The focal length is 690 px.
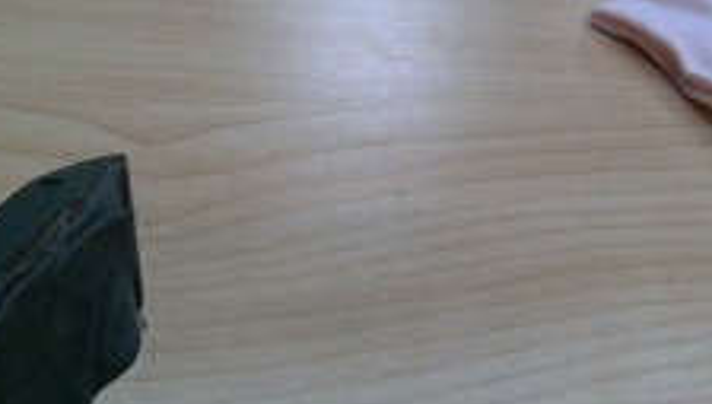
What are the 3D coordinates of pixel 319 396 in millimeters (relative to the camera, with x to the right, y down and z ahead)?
(-6, 34, 124)

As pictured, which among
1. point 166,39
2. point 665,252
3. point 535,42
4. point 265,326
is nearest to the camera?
point 265,326

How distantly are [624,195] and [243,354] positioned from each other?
0.105 meters

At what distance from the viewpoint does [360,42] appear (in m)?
0.199

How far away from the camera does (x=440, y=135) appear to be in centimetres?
17.7

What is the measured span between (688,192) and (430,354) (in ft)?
0.303

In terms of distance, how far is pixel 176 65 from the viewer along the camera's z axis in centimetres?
17.7

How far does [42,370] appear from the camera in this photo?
2.79 inches

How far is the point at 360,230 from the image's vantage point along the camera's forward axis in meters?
0.150

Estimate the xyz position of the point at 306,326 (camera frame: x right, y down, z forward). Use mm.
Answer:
(-9, 23, 132)

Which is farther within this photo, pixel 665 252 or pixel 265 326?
pixel 665 252

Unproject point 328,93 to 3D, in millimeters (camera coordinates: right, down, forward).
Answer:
(-7, -28, 180)

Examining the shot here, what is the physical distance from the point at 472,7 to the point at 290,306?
133mm

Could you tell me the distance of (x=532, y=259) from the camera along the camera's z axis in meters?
0.154

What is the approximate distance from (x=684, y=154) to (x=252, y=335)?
0.435 feet

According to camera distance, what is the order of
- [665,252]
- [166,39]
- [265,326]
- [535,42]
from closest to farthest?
[265,326]
[665,252]
[166,39]
[535,42]

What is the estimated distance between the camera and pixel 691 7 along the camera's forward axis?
0.228m

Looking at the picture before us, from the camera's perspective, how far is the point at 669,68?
21.5 centimetres

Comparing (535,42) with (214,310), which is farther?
(535,42)

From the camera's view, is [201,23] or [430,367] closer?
[430,367]

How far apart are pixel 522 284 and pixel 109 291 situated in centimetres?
9.2

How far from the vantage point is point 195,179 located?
0.151 m

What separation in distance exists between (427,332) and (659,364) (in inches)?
1.94
